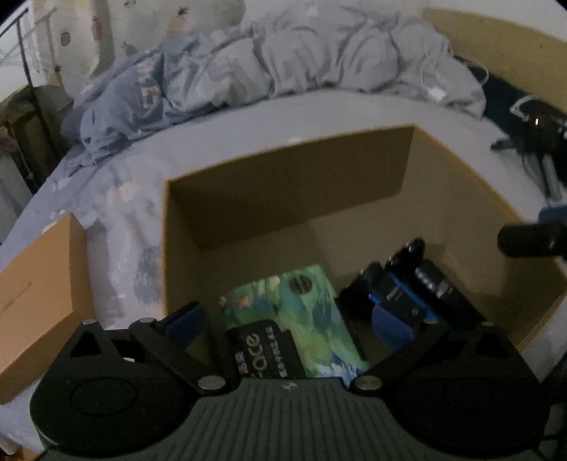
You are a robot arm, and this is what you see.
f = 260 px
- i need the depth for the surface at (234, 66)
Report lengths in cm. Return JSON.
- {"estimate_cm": 73}
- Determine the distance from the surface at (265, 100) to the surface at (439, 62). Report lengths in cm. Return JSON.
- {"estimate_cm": 71}
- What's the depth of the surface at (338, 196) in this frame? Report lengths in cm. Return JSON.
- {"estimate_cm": 37}
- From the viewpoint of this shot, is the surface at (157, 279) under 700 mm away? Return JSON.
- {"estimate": true}
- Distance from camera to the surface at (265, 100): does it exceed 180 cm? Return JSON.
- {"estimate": false}
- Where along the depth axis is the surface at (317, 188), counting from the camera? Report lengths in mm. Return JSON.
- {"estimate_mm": 350}
